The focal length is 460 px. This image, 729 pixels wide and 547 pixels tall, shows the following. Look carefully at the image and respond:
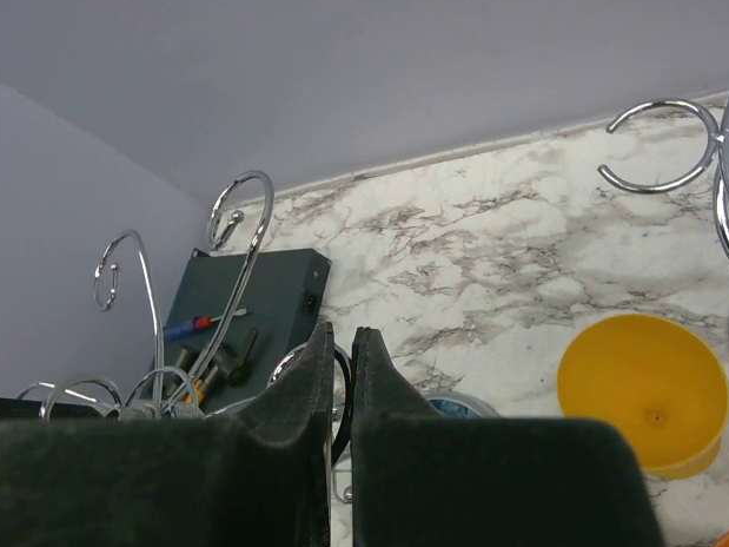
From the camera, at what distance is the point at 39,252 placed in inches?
26.58

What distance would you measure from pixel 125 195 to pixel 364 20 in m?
0.530

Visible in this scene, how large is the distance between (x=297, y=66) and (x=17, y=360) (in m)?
0.553

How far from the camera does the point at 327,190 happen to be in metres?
0.726

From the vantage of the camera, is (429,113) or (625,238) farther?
(429,113)

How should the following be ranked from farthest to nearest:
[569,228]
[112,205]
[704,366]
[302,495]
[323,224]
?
[112,205]
[323,224]
[569,228]
[704,366]
[302,495]

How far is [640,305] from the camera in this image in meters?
0.410

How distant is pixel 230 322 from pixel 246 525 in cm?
63.3

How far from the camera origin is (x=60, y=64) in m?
0.607

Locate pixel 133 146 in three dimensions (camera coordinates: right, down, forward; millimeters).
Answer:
(-378, -208, 760)

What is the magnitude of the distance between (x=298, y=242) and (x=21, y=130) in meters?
0.427

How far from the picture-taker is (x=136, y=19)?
518 mm

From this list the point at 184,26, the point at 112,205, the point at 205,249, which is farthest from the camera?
the point at 205,249

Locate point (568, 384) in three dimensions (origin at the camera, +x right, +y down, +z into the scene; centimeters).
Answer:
(12.1, 6.6, 26.9)

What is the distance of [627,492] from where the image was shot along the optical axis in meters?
0.029

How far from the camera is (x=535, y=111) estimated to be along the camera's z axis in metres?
0.531

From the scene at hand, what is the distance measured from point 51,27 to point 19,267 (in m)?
0.322

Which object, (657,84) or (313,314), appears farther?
(313,314)

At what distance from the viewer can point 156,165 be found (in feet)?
2.633

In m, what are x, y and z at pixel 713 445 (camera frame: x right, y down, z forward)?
(0.169, 0.083, 0.217)

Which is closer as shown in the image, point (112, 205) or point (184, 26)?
point (184, 26)

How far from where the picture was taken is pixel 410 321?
1.780ft

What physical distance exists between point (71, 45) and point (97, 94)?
0.087 meters
